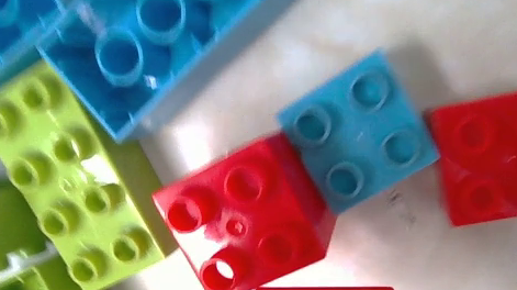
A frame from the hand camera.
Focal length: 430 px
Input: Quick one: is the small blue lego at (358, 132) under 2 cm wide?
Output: No.
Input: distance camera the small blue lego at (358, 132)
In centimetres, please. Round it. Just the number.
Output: 11
